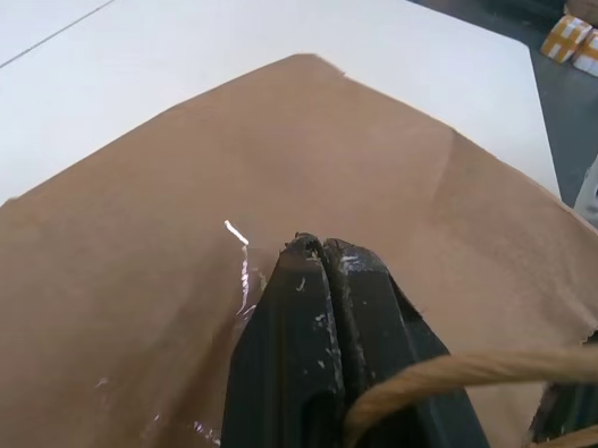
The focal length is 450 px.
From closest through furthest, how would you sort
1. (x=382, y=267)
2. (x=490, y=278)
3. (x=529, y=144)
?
1. (x=382, y=267)
2. (x=490, y=278)
3. (x=529, y=144)

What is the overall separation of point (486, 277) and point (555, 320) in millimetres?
20

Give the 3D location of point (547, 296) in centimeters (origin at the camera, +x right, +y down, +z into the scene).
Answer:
(6.6, 1.9, 12.0)

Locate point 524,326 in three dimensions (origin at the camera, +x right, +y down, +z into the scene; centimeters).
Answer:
(5.6, 2.5, 11.3)

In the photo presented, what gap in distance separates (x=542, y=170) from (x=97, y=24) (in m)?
0.340

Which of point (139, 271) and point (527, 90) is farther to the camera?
point (527, 90)

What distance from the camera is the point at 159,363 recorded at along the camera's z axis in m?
0.090

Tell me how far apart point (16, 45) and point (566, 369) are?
33.3cm

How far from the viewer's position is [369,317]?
66mm

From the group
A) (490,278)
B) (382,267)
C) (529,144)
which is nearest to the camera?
(382,267)

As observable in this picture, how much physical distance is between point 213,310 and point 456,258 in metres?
0.067

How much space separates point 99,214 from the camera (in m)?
0.112

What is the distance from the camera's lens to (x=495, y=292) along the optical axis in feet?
0.385

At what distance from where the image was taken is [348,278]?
0.238 ft

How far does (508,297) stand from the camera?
11.7cm

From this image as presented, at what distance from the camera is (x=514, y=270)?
123 millimetres

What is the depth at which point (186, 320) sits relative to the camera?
0.098 meters

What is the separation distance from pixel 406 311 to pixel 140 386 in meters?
0.053

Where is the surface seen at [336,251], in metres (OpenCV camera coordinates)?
(0.007, 0.005, 0.081)

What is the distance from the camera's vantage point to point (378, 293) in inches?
2.78

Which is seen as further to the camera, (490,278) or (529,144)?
(529,144)

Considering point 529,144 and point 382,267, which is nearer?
point 382,267
